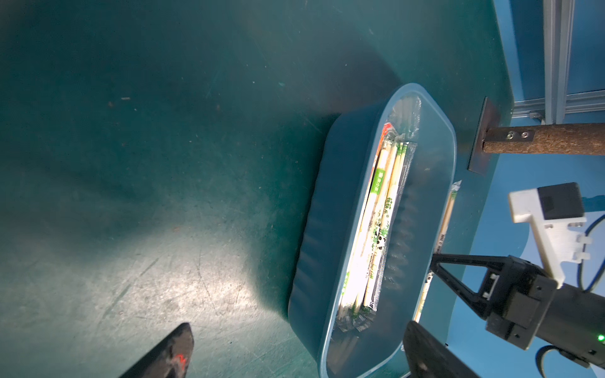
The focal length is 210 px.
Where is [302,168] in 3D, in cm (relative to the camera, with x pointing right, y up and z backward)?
(0.3, 2.2, -18.9)

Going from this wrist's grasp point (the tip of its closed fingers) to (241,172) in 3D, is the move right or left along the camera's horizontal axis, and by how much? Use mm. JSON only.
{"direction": "left", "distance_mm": 43}

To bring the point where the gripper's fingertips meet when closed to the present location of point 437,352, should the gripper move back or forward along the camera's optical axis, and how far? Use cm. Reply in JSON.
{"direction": "back", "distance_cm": 2.4}

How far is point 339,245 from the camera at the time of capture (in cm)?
15.7

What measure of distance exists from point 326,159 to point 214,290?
0.133 meters

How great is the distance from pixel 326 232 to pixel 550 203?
8.29 inches

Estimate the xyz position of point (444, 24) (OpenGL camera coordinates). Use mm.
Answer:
(194, 214, -282)

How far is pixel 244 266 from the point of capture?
0.567ft

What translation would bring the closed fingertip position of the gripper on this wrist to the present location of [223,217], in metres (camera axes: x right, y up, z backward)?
(-0.055, 0.035, -0.060)

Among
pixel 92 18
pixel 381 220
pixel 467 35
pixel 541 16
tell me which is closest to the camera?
pixel 92 18

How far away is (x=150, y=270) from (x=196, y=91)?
10.8 centimetres

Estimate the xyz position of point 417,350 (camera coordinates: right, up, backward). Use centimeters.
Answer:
(4.5, -5.5, -8.1)

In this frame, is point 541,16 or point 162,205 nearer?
point 162,205

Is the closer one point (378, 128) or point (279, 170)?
point (378, 128)

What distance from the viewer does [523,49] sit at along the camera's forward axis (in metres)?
0.452

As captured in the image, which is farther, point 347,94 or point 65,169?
point 347,94

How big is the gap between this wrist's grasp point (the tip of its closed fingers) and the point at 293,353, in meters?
0.176

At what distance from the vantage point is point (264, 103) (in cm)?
15.6

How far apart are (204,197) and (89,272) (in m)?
0.069

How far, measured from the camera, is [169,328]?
147mm

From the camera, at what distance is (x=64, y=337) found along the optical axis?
114mm

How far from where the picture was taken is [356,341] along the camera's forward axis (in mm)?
242

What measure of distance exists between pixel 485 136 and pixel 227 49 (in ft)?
1.840

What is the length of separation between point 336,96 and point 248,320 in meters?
0.204

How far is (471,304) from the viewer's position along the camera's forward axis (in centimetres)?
23.9

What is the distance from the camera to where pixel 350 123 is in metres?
0.167

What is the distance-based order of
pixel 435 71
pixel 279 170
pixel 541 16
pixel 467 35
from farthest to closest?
pixel 541 16
pixel 467 35
pixel 435 71
pixel 279 170
